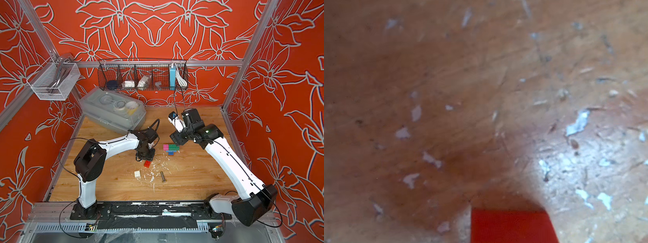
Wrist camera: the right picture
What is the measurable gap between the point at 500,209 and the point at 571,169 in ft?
0.10

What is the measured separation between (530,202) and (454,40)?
0.207 feet

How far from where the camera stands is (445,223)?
0.10 meters

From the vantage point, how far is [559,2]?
0.08 meters

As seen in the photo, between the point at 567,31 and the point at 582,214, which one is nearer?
the point at 567,31

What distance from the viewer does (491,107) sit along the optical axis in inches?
3.57

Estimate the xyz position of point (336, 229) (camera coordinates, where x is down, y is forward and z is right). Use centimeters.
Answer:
(3.9, 10.1, -5.6)

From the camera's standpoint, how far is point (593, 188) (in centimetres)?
10.2

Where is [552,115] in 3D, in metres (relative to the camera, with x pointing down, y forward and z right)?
(-0.002, 0.093, 0.024)

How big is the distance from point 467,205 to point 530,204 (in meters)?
0.03

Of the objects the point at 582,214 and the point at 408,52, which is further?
the point at 582,214

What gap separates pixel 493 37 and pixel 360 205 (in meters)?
0.07

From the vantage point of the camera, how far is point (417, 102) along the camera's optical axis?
8.9 cm

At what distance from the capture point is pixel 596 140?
0.317 ft

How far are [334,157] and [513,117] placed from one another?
62mm

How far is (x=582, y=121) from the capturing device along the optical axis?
94 mm

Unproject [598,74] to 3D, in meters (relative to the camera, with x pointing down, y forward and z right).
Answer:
(-0.015, 0.089, 0.039)

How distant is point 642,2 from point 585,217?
78 mm

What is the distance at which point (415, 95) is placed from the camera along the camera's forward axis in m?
0.09

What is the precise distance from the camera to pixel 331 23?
3.21 inches
